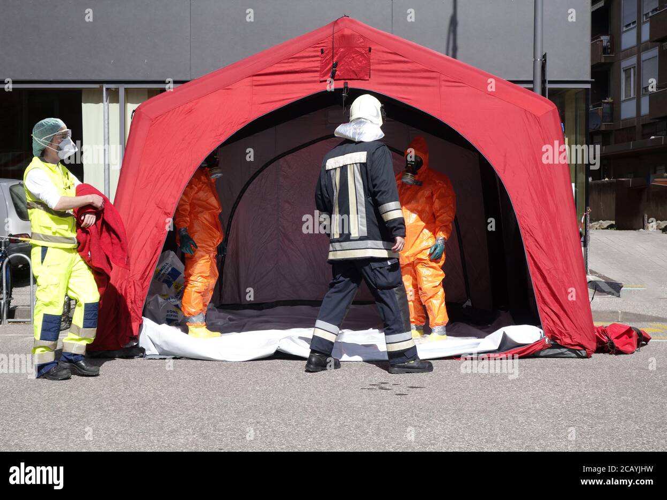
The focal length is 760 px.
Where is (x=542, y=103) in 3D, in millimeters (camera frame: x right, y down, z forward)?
(1725, -1205, 6240)

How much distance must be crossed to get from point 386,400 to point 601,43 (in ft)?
98.8

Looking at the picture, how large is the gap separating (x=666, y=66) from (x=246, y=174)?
917 inches

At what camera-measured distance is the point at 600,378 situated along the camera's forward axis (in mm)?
5283

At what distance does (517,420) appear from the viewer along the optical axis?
4.17m

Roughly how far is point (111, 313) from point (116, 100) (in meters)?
6.65

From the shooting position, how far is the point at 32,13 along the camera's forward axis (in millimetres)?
11665

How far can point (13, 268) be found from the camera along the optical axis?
32.6 ft

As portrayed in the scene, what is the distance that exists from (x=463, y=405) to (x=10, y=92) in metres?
9.93

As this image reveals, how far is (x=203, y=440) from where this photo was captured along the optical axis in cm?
378

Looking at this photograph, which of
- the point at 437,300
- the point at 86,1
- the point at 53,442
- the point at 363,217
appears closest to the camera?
the point at 53,442

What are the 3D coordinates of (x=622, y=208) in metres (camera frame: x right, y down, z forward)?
(9.60, -1.37, 25.19)

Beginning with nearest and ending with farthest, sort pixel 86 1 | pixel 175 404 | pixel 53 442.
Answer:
pixel 53 442
pixel 175 404
pixel 86 1

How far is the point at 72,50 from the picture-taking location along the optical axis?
1164 centimetres

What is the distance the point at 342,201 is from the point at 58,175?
2.01 m

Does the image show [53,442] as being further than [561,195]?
No

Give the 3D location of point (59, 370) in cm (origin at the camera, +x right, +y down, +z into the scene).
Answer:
(-189, 83, 520)

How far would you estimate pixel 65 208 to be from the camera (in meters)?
5.12

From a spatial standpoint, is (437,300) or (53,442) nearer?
(53,442)

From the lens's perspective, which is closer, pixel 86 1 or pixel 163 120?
pixel 163 120

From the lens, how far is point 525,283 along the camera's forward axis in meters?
7.19

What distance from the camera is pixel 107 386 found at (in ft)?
16.5

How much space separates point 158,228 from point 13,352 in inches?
63.2
